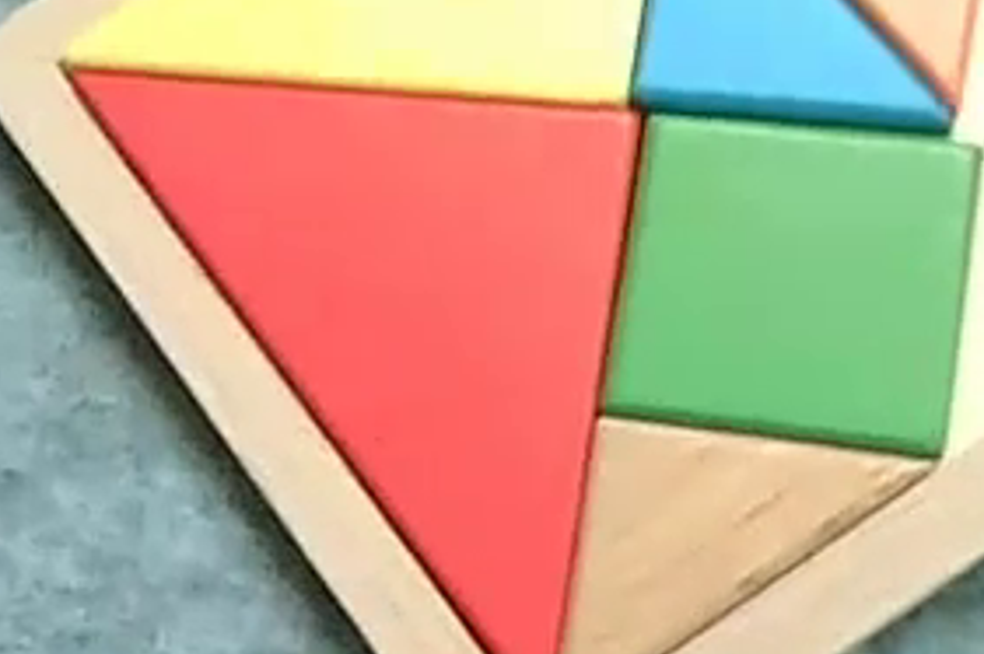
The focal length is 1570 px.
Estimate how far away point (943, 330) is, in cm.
16.3
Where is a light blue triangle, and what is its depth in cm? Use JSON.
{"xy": [754, 29], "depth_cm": 17.2}
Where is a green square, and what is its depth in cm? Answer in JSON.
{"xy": [789, 285], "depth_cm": 16.7}
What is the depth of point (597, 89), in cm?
17.4
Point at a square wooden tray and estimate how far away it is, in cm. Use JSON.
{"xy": [288, 431], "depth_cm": 17.7}
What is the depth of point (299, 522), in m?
0.175
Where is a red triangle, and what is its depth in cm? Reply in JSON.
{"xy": [404, 292], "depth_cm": 17.6}
